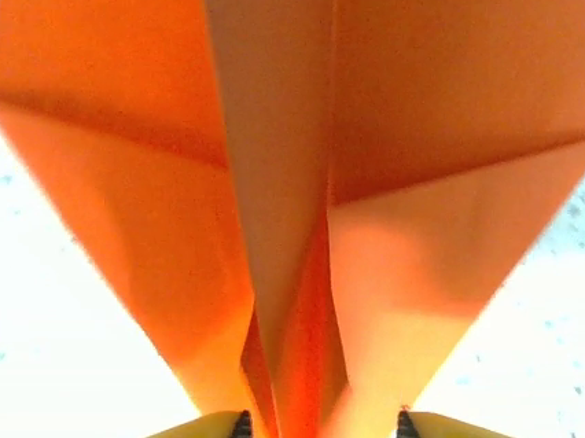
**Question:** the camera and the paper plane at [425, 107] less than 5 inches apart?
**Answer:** yes

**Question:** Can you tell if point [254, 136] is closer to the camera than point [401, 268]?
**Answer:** yes

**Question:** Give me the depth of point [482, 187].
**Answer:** 3.8 inches

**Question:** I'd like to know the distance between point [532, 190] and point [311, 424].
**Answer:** 2.5 inches

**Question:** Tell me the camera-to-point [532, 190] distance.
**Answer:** 3.9 inches

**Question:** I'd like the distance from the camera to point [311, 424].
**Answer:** 4.2 inches

